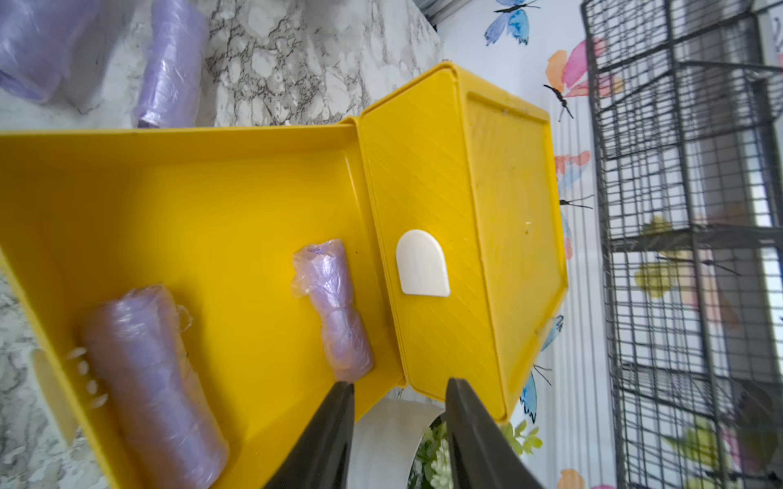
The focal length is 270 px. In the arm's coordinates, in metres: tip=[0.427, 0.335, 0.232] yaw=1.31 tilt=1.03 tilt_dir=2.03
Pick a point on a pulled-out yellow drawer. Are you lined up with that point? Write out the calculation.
Pulled-out yellow drawer: at (212, 203)
Spot straight below the gripper: (235, 343)
Error right in the image ≈ -0.019 m
Error up in the image ≈ 0.084 m
Image right, in the arm's axes = (cos(yaw), sin(yaw)) = (cos(1.31), sin(1.31)) = (0.258, 0.966)
Image up, in the arm's axes = (-sin(yaw), cos(yaw)) = (-0.966, 0.258)
Move = error right × image right + error up × image up = -0.019 × (0.258, 0.966) + 0.084 × (-0.966, 0.258) = (-0.086, 0.003) m
Target = tip + move = (0.427, 0.335) + (-0.086, 0.003) = (0.341, 0.338) m
Distance to move = √((-0.086)² + 0.003²) = 0.086 m
Lined up (within 0.02 m)? 0.086 ≥ 0.02, so no
